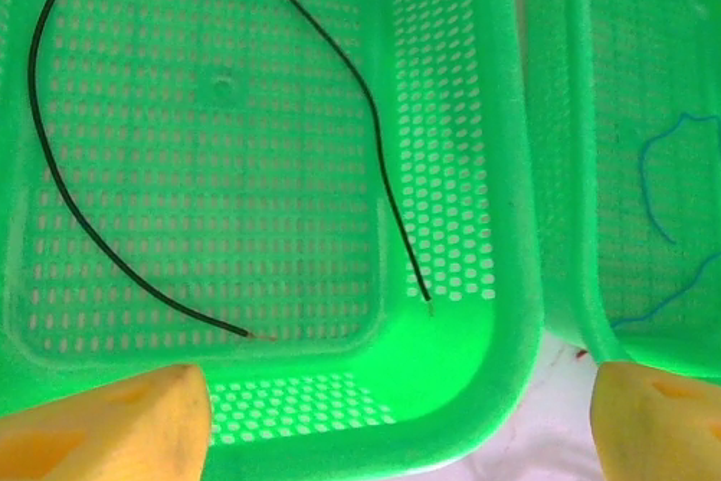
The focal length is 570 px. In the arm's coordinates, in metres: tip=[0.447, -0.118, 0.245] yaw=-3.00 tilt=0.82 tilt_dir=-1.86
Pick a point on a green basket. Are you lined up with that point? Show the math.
Green basket: pixel (209, 124)
Spot straight below the gripper: (224, 362)
Error right in the picture ~ -0.017 m
Error up in the picture ~ 0.125 m
Picture right, in the arm's axes = (cos(yaw), sin(yaw)) = (cos(-3.00), sin(-3.00)) = (-0.990, -0.141)
Picture up, in the arm's axes = (-sin(yaw), cos(yaw)) = (0.141, -0.990)
Move = error right * picture right + error up * picture up = -0.017 * (-0.990, -0.141) + 0.125 * (0.141, -0.990) = (0.034, -0.121) m
Goal = tip + move = (0.447, -0.118) + (0.034, -0.121) = (0.481, -0.239) m
Distance to move = sqrt(0.034**2 + (-0.121)**2) = 0.126 m
Lined up (within 0.02 m)? 0.126 >= 0.02, so no
